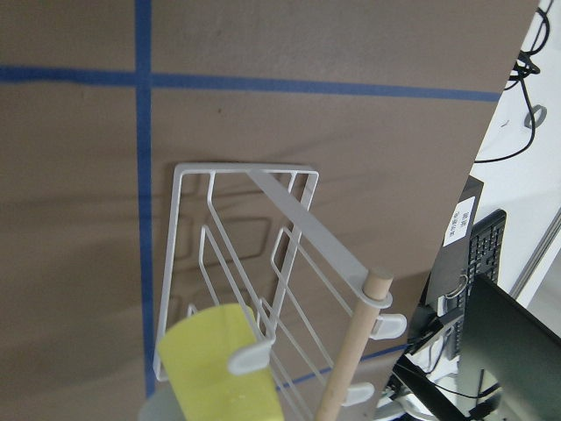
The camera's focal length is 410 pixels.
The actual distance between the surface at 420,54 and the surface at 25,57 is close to 344 millimeters.
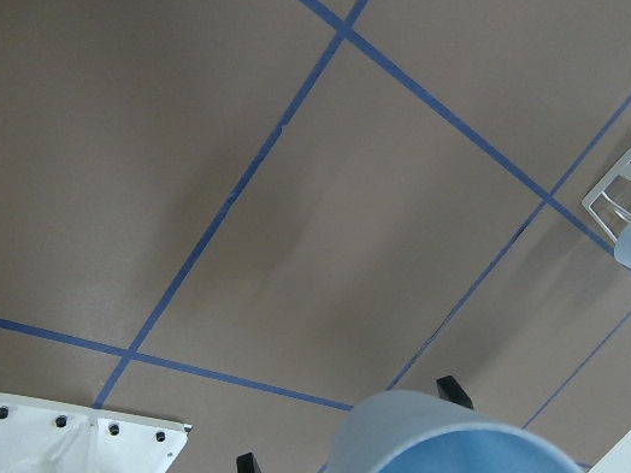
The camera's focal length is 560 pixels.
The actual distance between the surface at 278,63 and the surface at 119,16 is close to 139 millimeters.
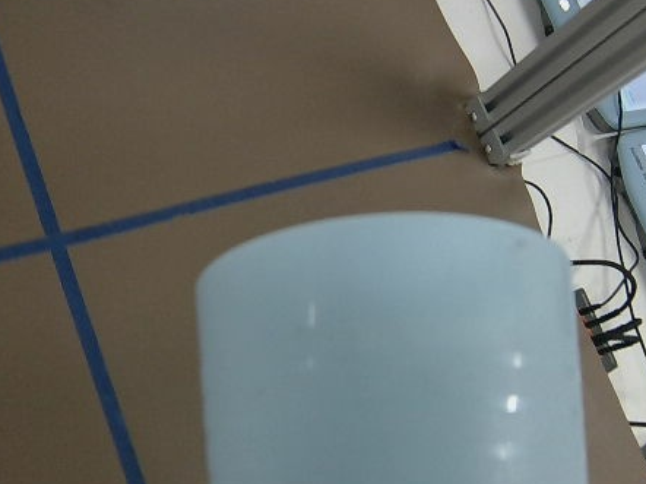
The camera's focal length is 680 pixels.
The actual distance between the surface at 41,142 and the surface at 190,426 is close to 205 millimeters.
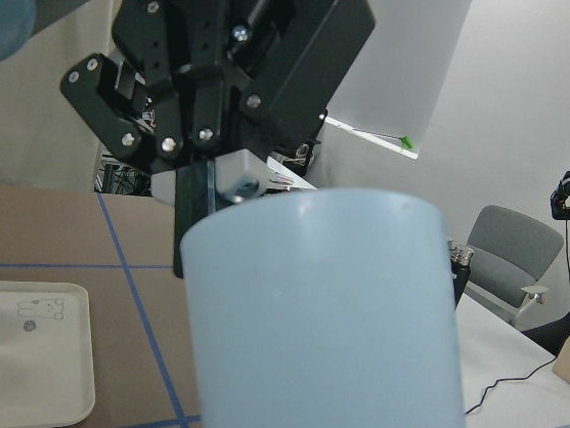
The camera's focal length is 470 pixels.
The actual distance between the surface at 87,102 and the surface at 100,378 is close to 519 millimeters.
